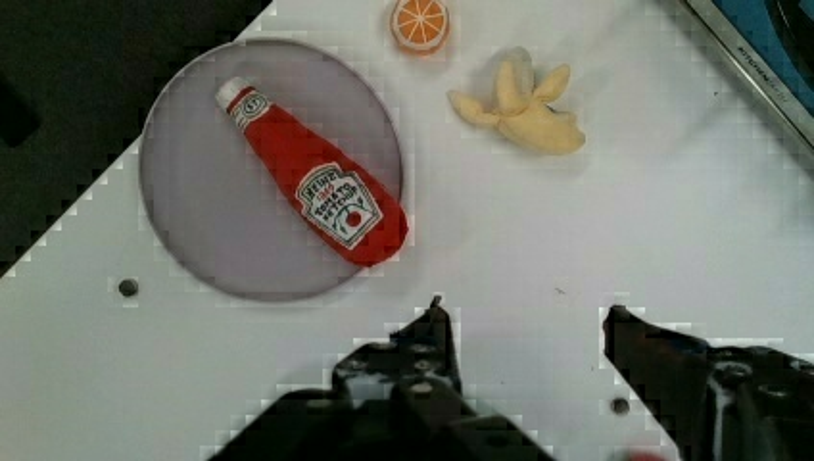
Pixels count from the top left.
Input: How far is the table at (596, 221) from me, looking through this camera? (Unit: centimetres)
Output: 58.2
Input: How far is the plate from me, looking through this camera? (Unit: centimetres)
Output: 55.4
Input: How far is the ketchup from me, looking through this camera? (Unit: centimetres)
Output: 50.1
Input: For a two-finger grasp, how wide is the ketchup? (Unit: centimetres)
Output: 5.8
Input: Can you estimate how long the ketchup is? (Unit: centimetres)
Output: 22.2
